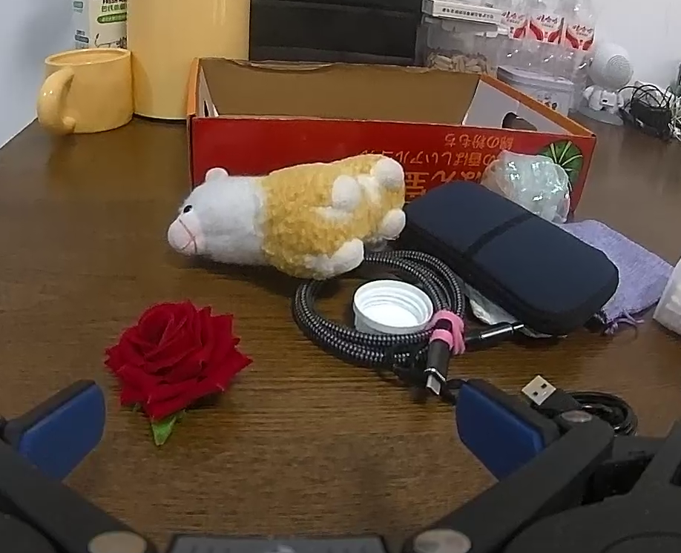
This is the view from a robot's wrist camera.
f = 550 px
Q: Need the farther of the spot at (521, 362) and the spot at (599, 133) from the camera.
A: the spot at (599, 133)
Q: What distance separates the spot at (69, 285) from the camera?
A: about 295 millimetres
Q: How far is it from the spot at (458, 372) over to the spot at (599, 133)?
A: about 631 millimetres
Q: What's the 3D distance the spot at (649, 383) to the spot at (69, 285)?
A: about 335 millimetres
